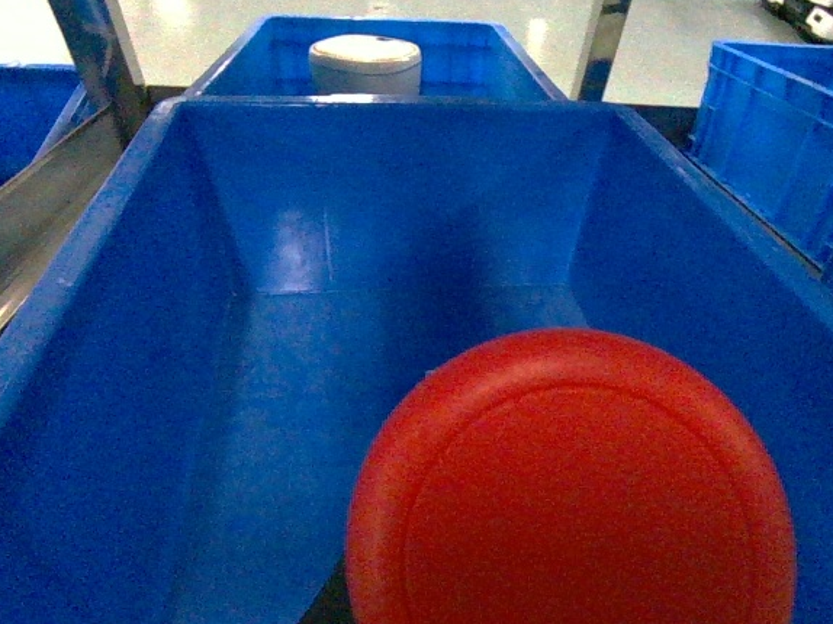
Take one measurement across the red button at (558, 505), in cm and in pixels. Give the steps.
Real span ≈ 4.8 cm
Edge pixels: (350, 505), (787, 505)
Apparent span = 787 − 350 = 437 px
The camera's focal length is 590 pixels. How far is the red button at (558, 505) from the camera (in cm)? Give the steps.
Depth = focal length × real span ÷ apparent span = 590 × 4.8 ÷ 437 = 6.5 cm
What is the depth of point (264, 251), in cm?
49.9
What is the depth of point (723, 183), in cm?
81.5
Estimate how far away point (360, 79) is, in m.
0.712
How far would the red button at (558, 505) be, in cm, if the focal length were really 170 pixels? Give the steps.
Depth = focal length × real span ÷ apparent span = 170 × 4.8 ÷ 437 = 1.9 cm
